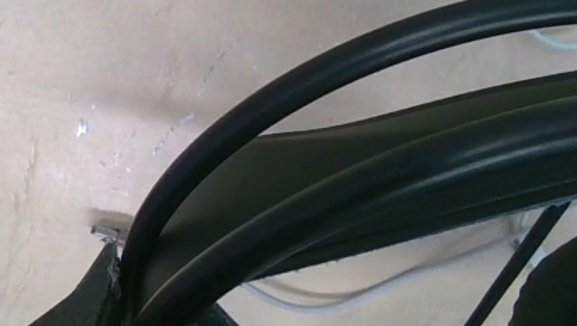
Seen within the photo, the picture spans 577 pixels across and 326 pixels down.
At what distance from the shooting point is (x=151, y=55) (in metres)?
0.292

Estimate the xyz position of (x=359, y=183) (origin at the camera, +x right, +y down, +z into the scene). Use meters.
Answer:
(0.009, 0.003, 0.084)

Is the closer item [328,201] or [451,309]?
[328,201]

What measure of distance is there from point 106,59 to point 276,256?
0.730ft

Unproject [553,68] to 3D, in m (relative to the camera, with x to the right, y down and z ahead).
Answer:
(0.152, -0.056, 0.382)

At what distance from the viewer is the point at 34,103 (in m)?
0.279

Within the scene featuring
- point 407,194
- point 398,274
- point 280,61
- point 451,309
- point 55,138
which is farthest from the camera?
point 451,309

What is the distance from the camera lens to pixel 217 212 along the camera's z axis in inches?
4.13

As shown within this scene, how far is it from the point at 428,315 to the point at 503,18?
0.355 m

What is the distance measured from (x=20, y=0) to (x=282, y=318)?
0.787ft

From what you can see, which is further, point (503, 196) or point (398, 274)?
point (398, 274)

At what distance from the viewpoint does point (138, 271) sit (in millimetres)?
113

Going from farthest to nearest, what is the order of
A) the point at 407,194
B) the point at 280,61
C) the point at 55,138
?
the point at 280,61 → the point at 55,138 → the point at 407,194

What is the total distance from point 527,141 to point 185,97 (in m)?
0.241

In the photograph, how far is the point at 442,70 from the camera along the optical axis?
14.01 inches

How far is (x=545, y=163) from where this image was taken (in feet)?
0.293

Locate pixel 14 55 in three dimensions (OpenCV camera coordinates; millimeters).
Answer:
(-129, -51, 268)

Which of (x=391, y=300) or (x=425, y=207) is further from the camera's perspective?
(x=391, y=300)

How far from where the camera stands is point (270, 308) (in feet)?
1.229

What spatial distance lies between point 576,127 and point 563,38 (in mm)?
325

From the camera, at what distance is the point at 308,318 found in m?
0.388

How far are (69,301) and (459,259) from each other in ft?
1.128

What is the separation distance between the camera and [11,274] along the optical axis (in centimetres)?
30.6
